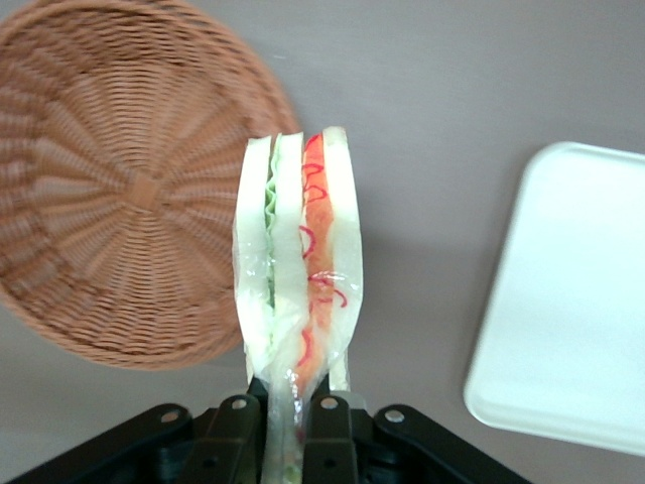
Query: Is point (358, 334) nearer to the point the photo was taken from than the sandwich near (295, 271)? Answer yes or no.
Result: no
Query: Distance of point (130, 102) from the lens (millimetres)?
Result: 327 mm
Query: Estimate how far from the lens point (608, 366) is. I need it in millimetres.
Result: 361 mm
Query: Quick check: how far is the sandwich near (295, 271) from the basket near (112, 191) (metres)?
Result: 0.275 m
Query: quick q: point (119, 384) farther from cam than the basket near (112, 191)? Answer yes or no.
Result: yes
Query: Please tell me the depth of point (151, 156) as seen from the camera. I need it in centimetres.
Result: 33.5 cm
